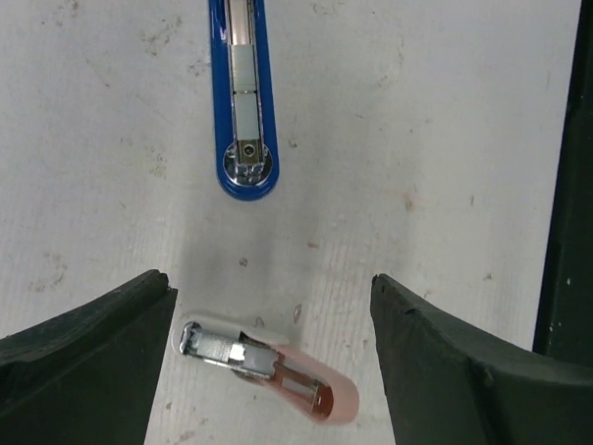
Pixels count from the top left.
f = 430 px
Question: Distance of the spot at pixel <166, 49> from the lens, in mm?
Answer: approximately 252 mm

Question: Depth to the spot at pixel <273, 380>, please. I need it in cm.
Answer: approximately 22.4 cm

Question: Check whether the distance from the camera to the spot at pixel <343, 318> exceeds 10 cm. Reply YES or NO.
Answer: YES

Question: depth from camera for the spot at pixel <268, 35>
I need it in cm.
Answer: approximately 26.1 cm

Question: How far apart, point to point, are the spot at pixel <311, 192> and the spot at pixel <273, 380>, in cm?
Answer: approximately 11.1 cm

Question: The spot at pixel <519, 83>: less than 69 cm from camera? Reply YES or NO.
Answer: YES

